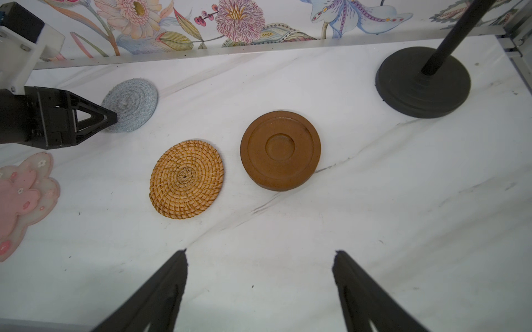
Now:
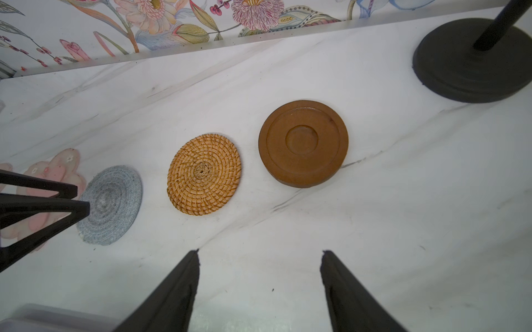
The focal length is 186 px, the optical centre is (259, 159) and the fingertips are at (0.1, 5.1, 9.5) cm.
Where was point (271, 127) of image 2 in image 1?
[252, 135]
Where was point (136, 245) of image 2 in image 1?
[116, 250]
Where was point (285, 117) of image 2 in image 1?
[265, 126]
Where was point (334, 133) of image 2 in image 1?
[308, 141]
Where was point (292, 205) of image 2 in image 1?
[271, 208]
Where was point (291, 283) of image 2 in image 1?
[270, 279]
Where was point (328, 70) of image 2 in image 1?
[304, 84]
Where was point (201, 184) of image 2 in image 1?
[184, 188]
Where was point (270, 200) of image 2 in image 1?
[251, 203]
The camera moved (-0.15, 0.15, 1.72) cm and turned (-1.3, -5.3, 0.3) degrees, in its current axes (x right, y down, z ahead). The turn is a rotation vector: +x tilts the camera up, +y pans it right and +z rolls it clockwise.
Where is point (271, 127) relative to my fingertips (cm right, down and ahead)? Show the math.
Same point in image 1: (252, 135)
Lens distortion: small
Without the rotation = (252, 135) rotated by (1.3, 5.3, -0.3) degrees = (269, 131)
Shift in y = 131 − 127 = 4 px, too small to triangulate
Depth by eye ≈ 25.0 cm
Right of the camera ≈ 1.5 cm
Down from the camera ≈ -3.9 cm
From the fingertips = (right, down, depth) − fingertips = (1.5, -3.9, 25.0) − (0.1, 5.1, 9.5) = (1.4, -9.0, 15.5) cm
If I closed now, would that point be between the fingertips? no
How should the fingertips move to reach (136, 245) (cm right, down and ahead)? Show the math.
Same point in image 1: (116, 250)
Lens distortion: small
Without the rotation = (116, 250) rotated by (1.3, 5.3, -0.3) degrees = (143, 240)
Shift in x = 143 − 136 = 7 px, too small to triangulate
Depth by eye ≈ 23.8 cm
Right of the camera ≈ -15.8 cm
Down from the camera ≈ 10.4 cm
From the fingertips = (right, down, depth) − fingertips = (-15.8, 10.4, 23.8) − (0.1, 5.1, 9.5) = (-15.9, 5.3, 14.3) cm
If I closed now, would that point be between the fingertips? no
